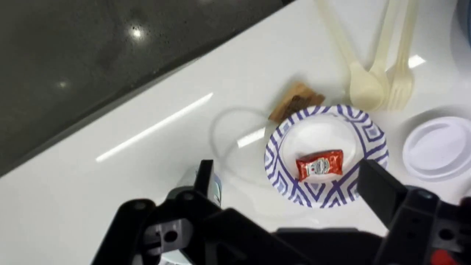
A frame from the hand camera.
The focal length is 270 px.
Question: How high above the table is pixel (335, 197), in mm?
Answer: 27mm.

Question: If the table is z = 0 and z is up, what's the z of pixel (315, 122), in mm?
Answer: 0mm.

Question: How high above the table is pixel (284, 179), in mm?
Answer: 22mm.

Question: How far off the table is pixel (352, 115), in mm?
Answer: 23mm.

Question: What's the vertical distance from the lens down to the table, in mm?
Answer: 326mm.

